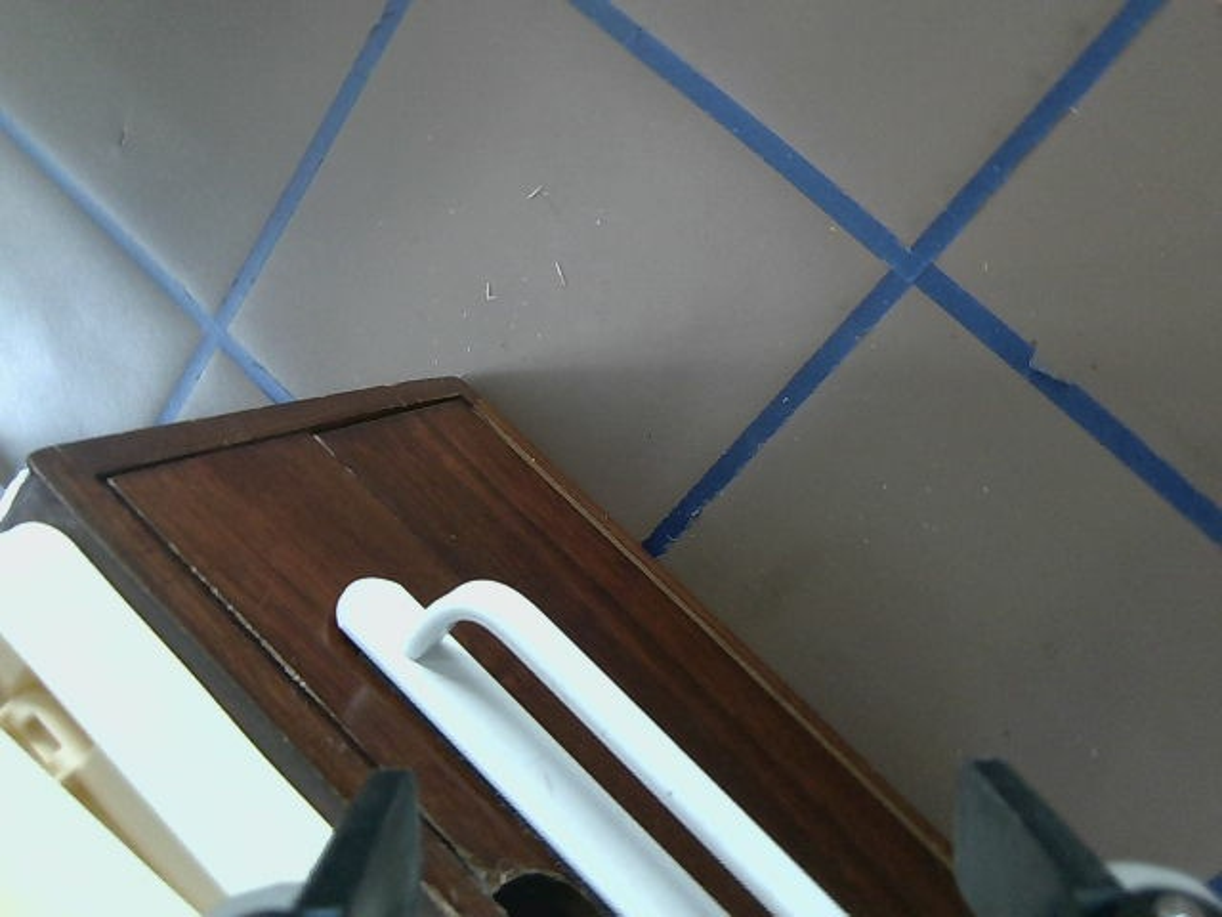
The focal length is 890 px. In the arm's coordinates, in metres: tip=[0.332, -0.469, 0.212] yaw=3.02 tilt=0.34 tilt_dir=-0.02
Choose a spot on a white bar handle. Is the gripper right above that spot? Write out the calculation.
White bar handle: at (732, 835)
Where the gripper would land: (825, 531)
Error right in the picture ≈ -0.002 m
Error up in the picture ≈ -0.040 m
Picture right, in the arm's axes = (cos(yaw), sin(yaw)) = (cos(3.02), sin(3.02)) = (-0.993, 0.121)
Picture up, in the arm's axes = (-sin(yaw), cos(yaw)) = (-0.121, -0.993)
Move = error right × picture right + error up × picture up = -0.002 × (-0.993, 0.121) + (-0.040) × (-0.121, -0.993) = (0.007, 0.039) m
Goal = tip + move = (0.332, -0.469) + (0.007, 0.039) = (0.339, -0.430) m
Distance to move = √(0.007² + 0.039²) = 0.040 m
Lined up (within 0.02 m)? 0.040 ≥ 0.02, so no
